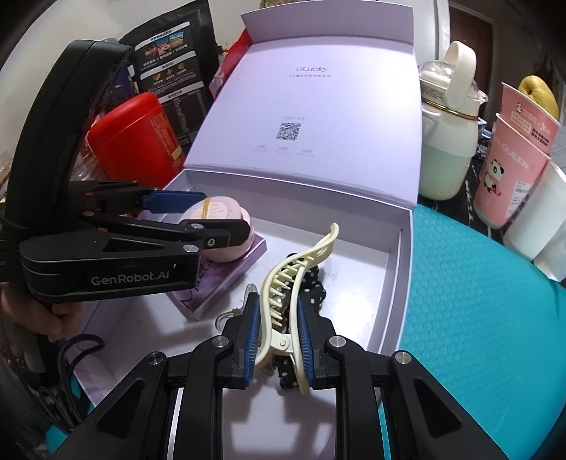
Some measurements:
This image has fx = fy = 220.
I'd like the distance from the camera to pixel column 402, row 405. In millimeters, please. Digits only. Answer: 43
Along the viewing direction, how far away is pixel column 448, row 338 in millimeters? Digits only. Answer: 119
In this picture, how far from the camera is pixel column 270, row 325 in millimeters? Digits only. Answer: 98
In terms of distance to the camera, which is greater: pixel column 303, row 297 or pixel column 95, row 293? Answer: pixel column 303, row 297
Is pixel column 325, row 421 less than 300 mm out from the lens? Answer: yes
please estimate depth for pixel column 288, row 288
In millimeters, please. Digits only. Answer: 117
